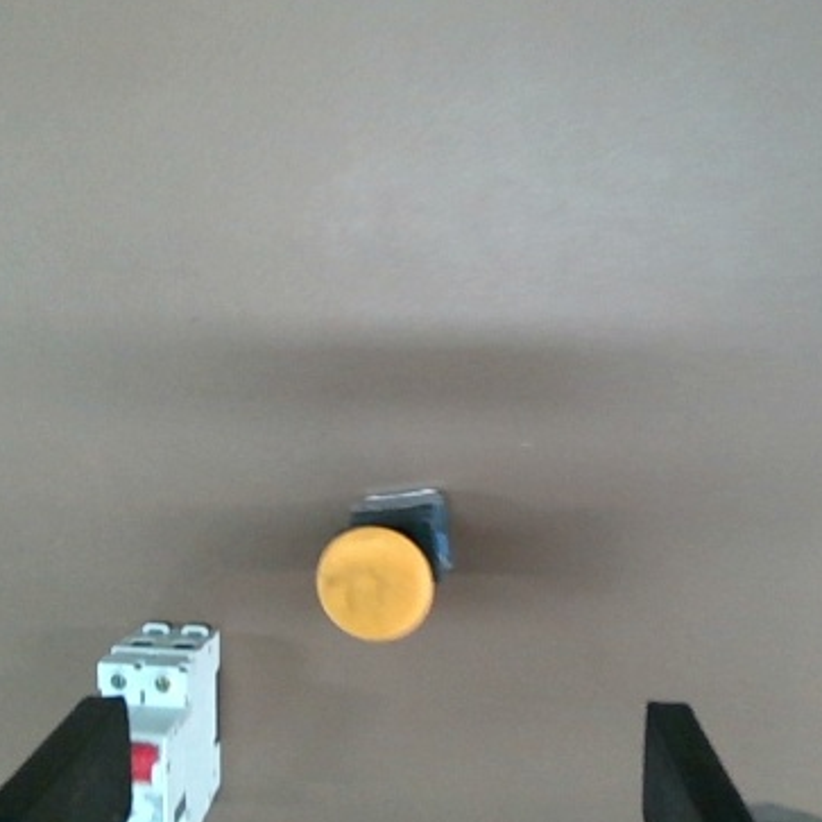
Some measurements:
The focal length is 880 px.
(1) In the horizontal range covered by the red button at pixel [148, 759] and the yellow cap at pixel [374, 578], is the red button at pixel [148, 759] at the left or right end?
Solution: Left.
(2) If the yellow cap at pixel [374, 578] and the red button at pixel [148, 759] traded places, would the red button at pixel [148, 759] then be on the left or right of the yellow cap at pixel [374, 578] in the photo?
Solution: Right.
